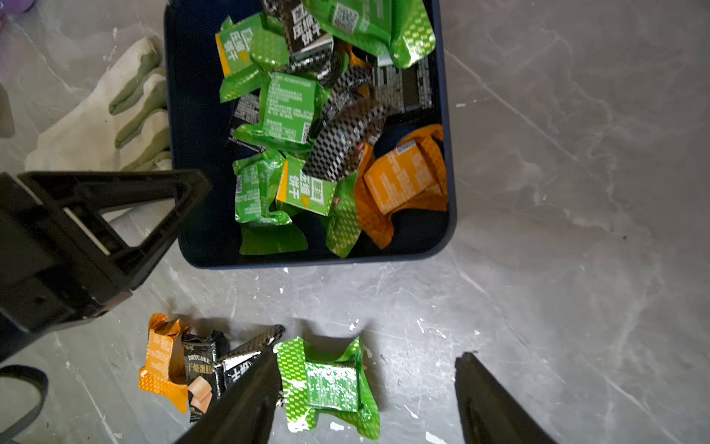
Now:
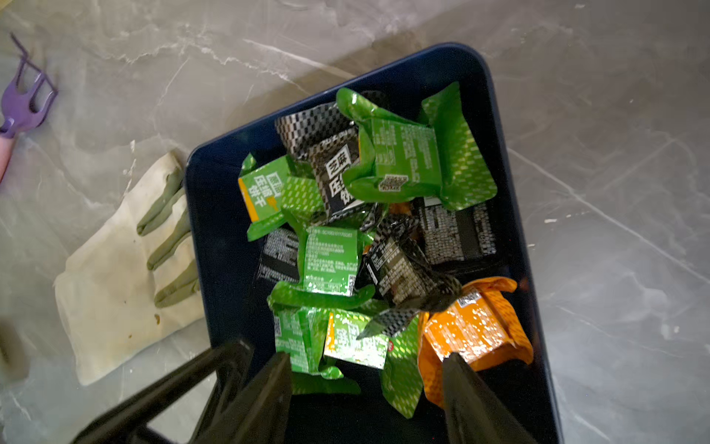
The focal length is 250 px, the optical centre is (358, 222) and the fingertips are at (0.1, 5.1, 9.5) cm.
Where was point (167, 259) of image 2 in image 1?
[133, 137]
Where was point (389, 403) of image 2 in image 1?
[331, 251]
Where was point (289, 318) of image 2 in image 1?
[249, 172]
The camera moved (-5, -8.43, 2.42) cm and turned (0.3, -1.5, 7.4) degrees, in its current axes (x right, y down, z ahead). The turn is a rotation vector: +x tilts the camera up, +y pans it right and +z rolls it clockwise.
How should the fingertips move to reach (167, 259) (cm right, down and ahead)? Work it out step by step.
Same point in image 1: (133, 137)
Lens distortion: small, but non-square pixels can throw off triangulation
Estimated depth ~ 24.1 cm
Right of the camera ~ -18.5 cm
Down from the camera ~ 3.3 cm
Offset = (right, down, depth) - fingertips = (-18.5, 3.3, 24.1) - (0.1, 5.1, 9.5) = (-18.6, -1.8, 14.6) cm
If I closed now, would that point be between the fingertips? no
